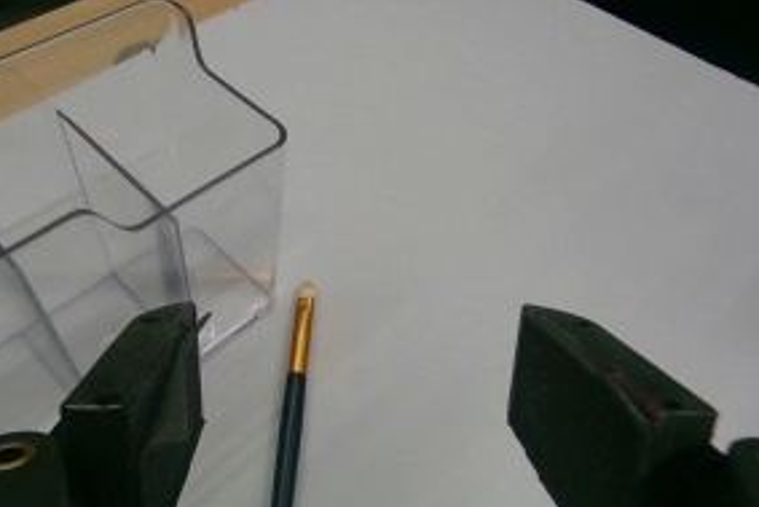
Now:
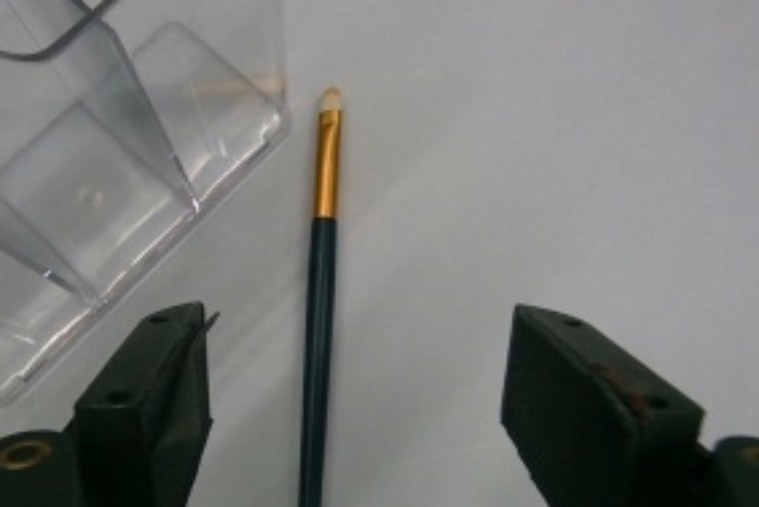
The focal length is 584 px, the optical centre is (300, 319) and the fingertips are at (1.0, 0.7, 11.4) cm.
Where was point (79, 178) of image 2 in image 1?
[105, 328]
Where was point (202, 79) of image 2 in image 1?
[208, 268]
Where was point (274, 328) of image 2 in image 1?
[250, 458]
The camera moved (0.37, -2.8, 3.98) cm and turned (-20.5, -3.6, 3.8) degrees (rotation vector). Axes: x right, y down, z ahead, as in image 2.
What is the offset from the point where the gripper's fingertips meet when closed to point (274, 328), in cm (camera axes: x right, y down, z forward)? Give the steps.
Same point in image 1: (250, 458)
Lens distortion: small
With the camera's turn undone = (250, 458) rotated by (20.5, 3.6, -3.8) degrees = (290, 248)
Shift in y = 248 − 328 = -80 px
Pixels from centre = 248 − 319 = -71 px
Depth = (focal length × move down − pixels from centre × move ahead) ÷ shift = (584 × (-2.8) − (-71) × 3.98) ÷ (-80) = (-1635.2 − (-282.58)) ÷ (-80) = -1352.62 ÷ (-80) = 16.9 cm
Right of the camera = (x − centre x) × depth ÷ focal length = (274 − 300) × 16.9 ÷ 584 = -0.8 cm
Down from the camera = (y − centre y) × depth ÷ focal length = (328 − 319) × 16.9 ÷ 584 = 0.3 cm
From the fingertips = (right, down, depth) − fingertips = (-0.8, 0.3, 16.9) − (1.0, 0.7, 11.4) = (-1.8, -0.4, 5.5) cm
Would the fingertips close on that exact spot? no
